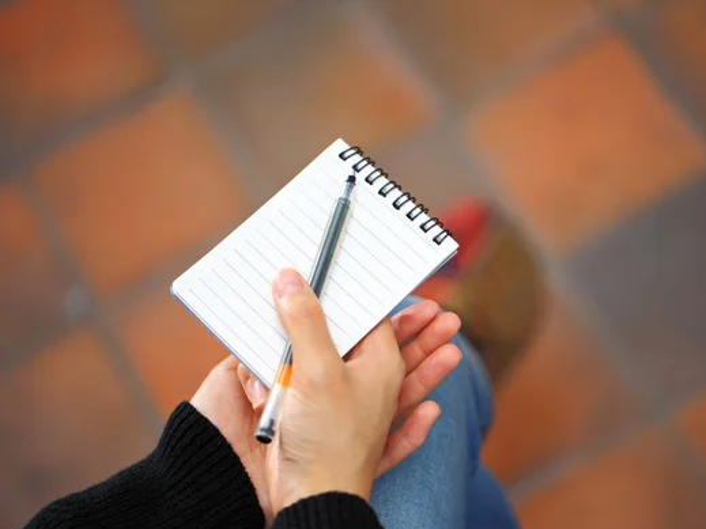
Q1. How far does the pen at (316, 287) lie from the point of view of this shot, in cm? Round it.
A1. Looks like 60 cm.

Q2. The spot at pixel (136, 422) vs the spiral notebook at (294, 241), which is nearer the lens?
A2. That would be the spiral notebook at (294, 241).

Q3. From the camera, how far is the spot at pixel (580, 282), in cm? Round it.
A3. Around 89 cm.

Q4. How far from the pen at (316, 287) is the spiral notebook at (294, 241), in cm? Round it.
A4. Roughly 3 cm.

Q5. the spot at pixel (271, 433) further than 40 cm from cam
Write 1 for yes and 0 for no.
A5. 1

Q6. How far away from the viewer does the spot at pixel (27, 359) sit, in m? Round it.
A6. I'd estimate 0.92 m.

